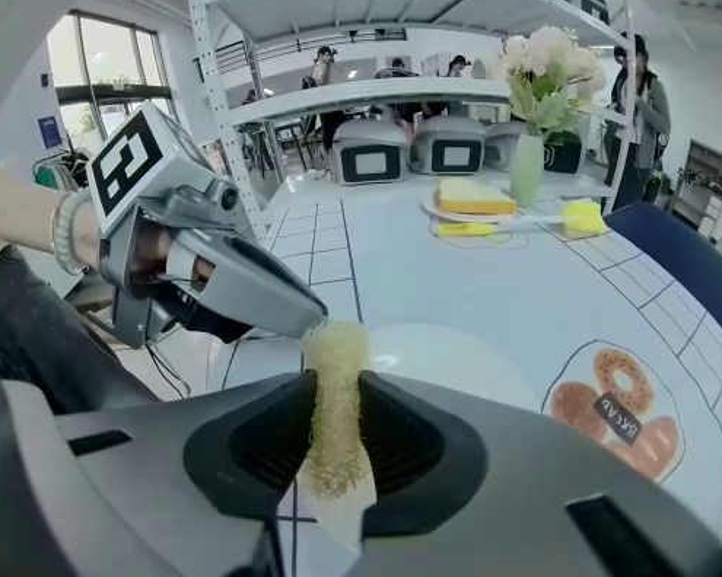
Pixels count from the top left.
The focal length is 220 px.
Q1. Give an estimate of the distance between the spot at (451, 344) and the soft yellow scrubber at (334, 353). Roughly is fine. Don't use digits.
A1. ninety-seven millimetres

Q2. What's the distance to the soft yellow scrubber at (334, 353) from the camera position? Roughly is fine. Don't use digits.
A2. one hundred twelve millimetres

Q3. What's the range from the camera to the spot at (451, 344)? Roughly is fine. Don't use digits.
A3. one hundred sixty-three millimetres

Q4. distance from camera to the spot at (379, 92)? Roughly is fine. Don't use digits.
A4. five hundred twenty-two millimetres

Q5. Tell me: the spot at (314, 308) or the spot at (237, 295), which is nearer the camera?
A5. the spot at (237, 295)

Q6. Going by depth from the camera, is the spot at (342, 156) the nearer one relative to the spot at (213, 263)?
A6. no

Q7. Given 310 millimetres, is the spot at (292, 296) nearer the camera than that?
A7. yes

